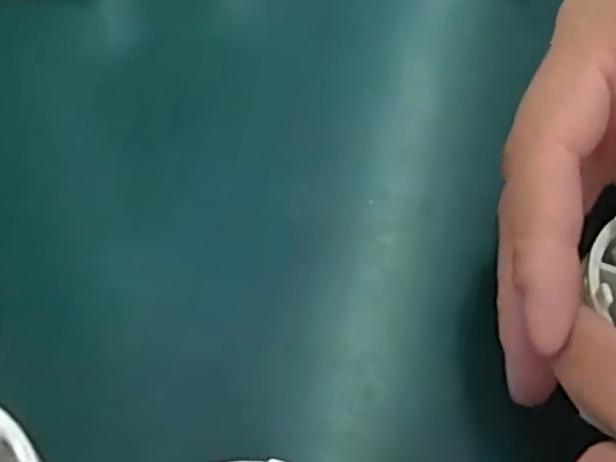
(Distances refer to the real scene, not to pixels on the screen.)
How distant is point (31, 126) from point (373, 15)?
135 mm

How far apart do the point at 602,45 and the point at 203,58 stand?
6.14 inches

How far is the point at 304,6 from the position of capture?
0.924 ft

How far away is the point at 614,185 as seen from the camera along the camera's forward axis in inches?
7.51

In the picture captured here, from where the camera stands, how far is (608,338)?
14.6cm

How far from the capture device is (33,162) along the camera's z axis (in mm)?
246

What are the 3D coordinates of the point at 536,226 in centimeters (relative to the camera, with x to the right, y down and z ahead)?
(4.7, -0.1, 15.2)

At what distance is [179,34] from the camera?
272mm

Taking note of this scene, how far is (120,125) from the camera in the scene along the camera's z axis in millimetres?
261

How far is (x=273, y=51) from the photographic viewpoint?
0.279 meters

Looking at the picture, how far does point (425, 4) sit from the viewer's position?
10.93 inches

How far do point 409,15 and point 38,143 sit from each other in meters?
0.147

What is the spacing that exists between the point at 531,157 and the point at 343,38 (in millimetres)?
143

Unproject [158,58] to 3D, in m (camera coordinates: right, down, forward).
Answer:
(-0.057, -0.066, 0.269)

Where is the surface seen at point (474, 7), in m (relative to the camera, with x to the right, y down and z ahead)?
(0.063, -0.085, 0.274)

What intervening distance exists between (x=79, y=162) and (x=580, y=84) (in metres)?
0.169

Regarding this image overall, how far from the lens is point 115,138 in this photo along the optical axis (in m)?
0.259

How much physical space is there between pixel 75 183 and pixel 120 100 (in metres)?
0.036
